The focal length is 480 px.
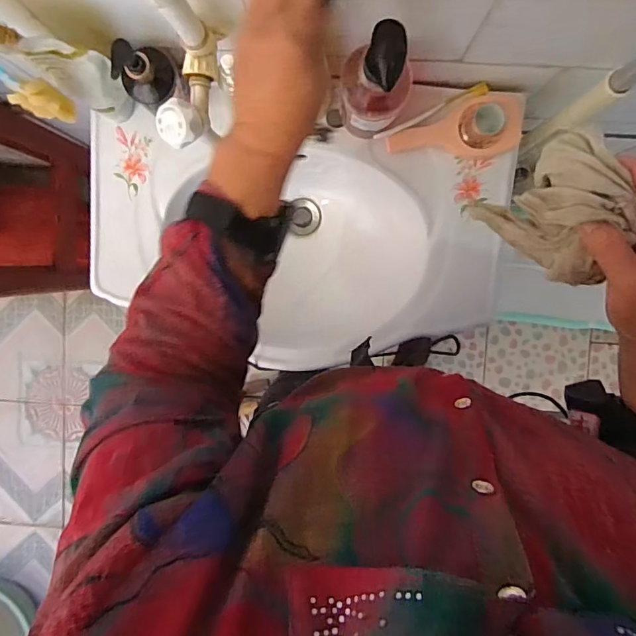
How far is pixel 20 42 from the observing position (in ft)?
1.559

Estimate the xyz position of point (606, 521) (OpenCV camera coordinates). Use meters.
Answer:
(0.159, 0.112, 0.261)

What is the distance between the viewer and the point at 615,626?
186 mm

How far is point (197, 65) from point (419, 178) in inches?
12.64

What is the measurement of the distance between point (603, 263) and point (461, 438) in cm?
15.5

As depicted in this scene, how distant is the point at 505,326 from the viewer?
1.385 meters

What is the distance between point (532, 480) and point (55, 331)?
1531 mm

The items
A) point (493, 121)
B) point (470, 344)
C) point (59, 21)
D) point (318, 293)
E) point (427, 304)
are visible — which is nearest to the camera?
point (59, 21)

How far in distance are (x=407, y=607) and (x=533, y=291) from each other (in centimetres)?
90.9

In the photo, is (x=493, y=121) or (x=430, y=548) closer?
(x=430, y=548)

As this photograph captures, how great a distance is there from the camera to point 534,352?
1410 millimetres

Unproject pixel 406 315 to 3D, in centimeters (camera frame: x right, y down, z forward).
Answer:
(13.0, -0.3, 69.6)

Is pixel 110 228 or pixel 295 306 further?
pixel 295 306

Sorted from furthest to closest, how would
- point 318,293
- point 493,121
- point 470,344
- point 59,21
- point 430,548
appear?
point 470,344
point 318,293
point 493,121
point 59,21
point 430,548

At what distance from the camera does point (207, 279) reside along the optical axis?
0.345 meters

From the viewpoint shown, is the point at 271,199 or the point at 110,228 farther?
the point at 110,228

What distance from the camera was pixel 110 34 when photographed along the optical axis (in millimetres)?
542

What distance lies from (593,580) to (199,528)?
19.3 cm

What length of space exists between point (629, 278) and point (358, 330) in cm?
43.6

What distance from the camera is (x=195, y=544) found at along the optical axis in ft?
0.726

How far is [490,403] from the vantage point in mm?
374

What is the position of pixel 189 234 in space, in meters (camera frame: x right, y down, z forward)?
(-0.092, -0.060, 0.342)

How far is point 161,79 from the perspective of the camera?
58.1 centimetres
